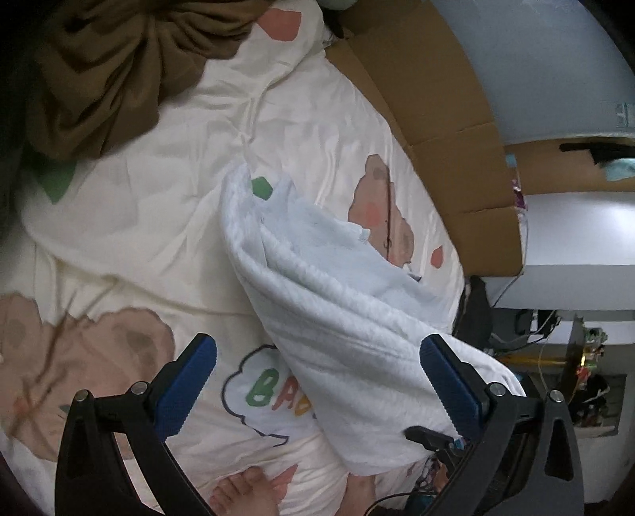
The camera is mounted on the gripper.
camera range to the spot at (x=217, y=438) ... 18.9 cm.
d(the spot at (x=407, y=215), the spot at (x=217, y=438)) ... 45.8 cm.
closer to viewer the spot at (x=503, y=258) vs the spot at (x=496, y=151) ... The spot at (x=496, y=151).
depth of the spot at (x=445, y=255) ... 56.5 cm.
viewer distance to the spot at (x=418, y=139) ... 48.1 cm.
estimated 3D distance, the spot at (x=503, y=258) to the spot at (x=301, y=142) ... 60.1 cm.
